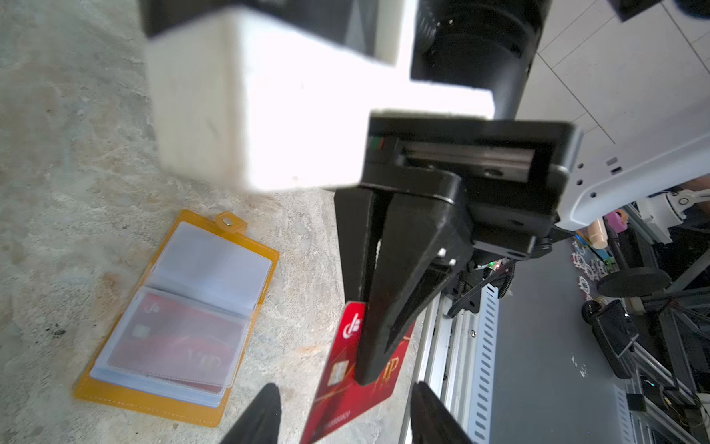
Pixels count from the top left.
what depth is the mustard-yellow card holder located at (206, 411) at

~21.0 cm.

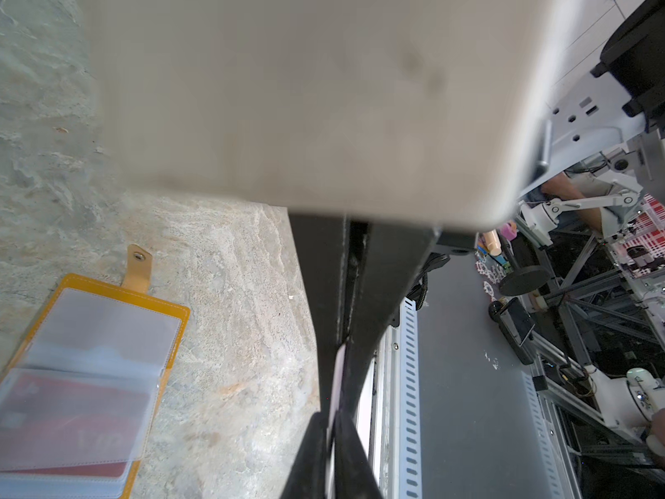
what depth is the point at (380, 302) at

~8.9 cm.

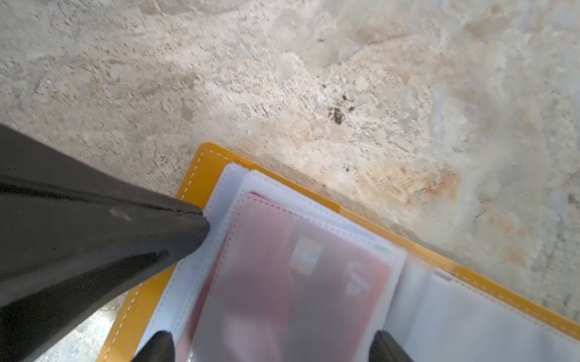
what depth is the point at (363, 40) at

~12.9 cm.

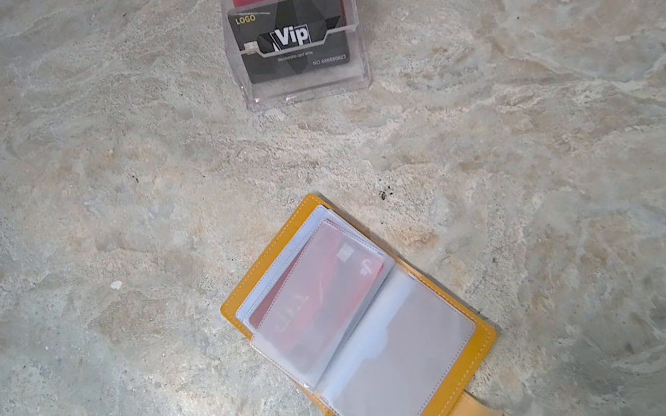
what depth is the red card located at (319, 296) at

~27.5 cm.

